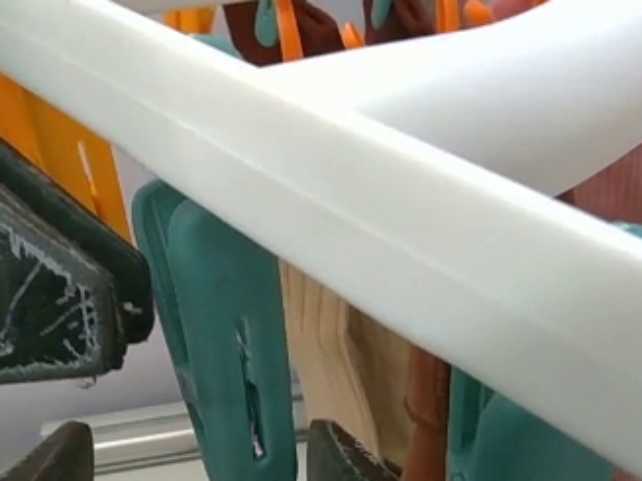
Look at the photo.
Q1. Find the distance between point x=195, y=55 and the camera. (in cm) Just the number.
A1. 9.3

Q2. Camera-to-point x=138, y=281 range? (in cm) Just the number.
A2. 10.6

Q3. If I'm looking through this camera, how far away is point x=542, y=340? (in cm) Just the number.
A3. 7.6

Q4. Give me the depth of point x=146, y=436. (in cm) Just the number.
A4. 56.1

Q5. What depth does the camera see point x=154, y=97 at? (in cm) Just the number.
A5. 9.5

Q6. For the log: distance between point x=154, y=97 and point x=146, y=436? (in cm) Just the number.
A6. 50.7

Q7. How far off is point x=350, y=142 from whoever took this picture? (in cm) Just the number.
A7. 8.4

